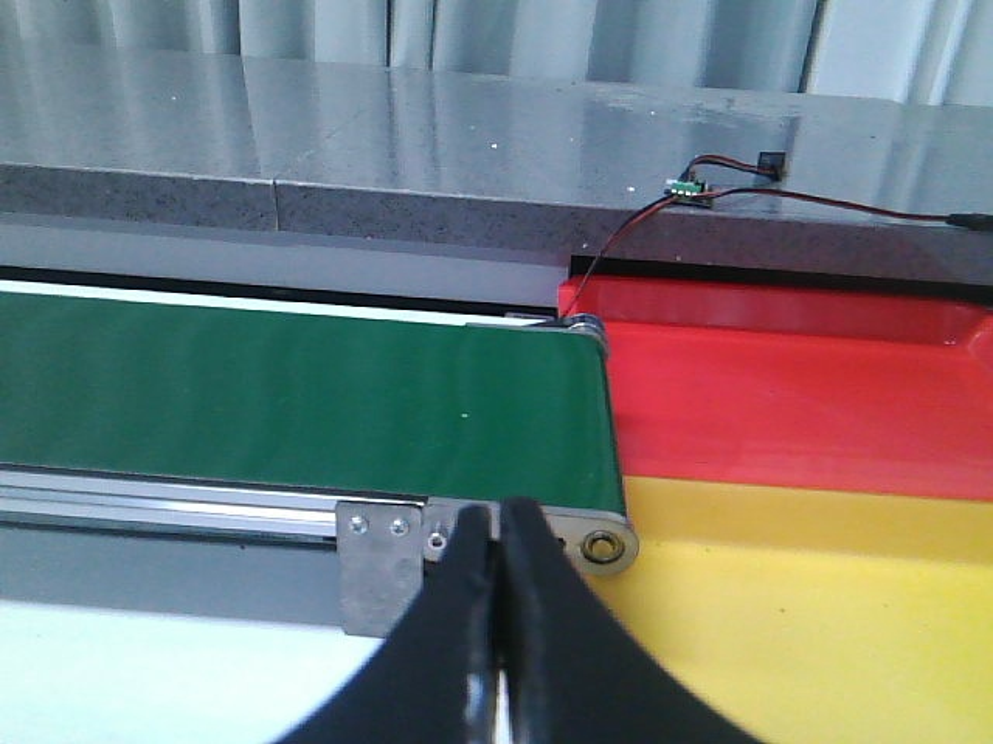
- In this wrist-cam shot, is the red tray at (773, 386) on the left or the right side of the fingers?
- Right.
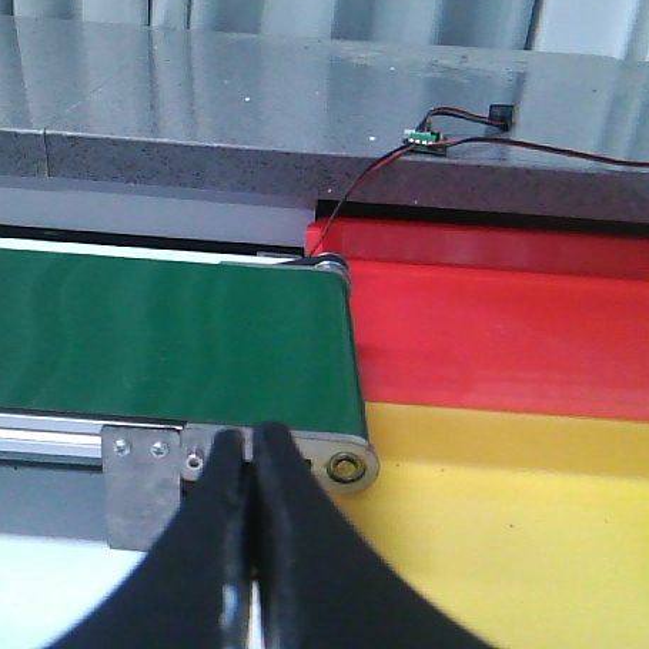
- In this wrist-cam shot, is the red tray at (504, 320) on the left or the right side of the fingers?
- Right.
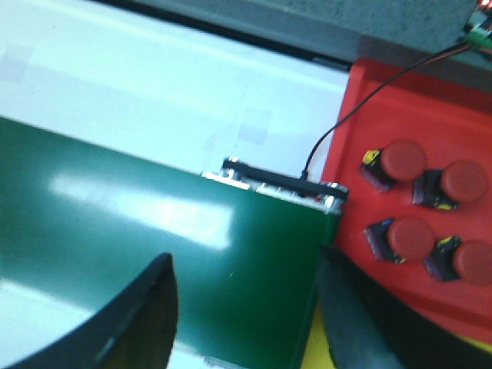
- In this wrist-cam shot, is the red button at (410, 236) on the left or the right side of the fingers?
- Right.
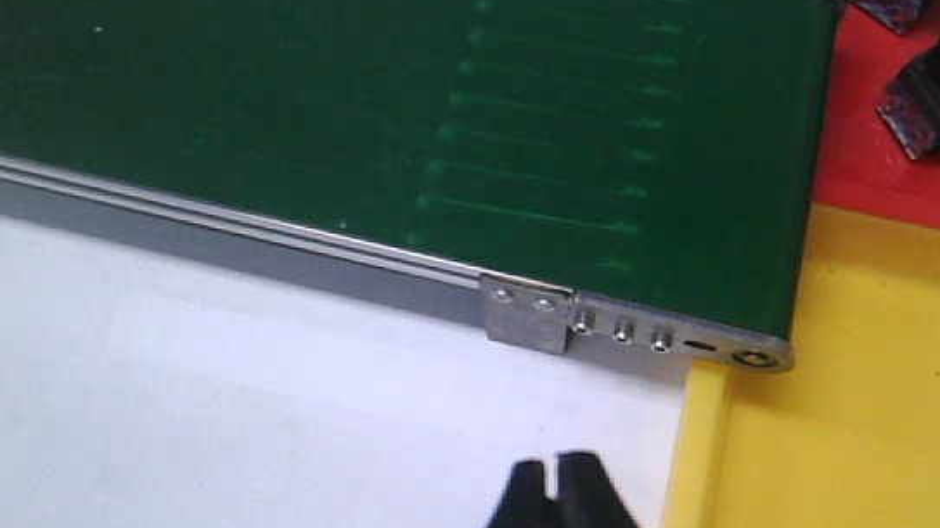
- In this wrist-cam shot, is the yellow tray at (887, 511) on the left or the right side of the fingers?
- Right.
